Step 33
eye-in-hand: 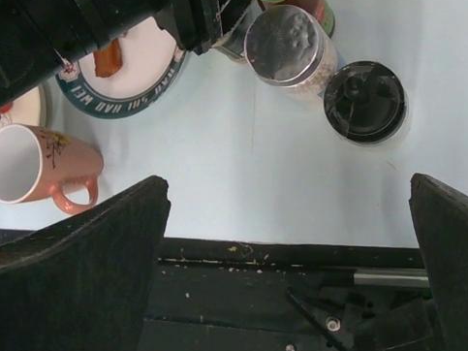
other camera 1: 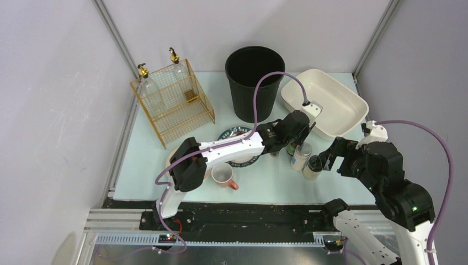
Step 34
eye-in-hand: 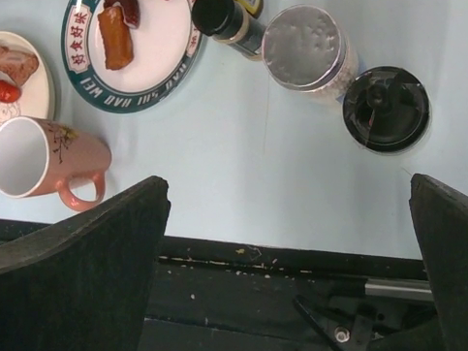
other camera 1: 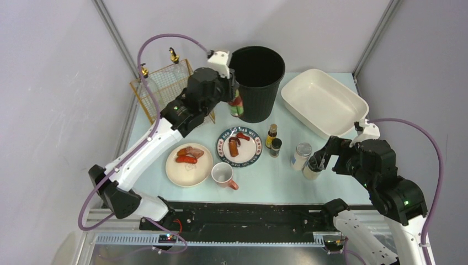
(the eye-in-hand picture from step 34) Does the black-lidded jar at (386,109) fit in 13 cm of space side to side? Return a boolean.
true

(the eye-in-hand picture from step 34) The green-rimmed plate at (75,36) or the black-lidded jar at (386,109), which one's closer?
I'd say the black-lidded jar.

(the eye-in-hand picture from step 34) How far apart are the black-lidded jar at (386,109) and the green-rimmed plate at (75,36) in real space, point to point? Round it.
Approximately 41 cm.

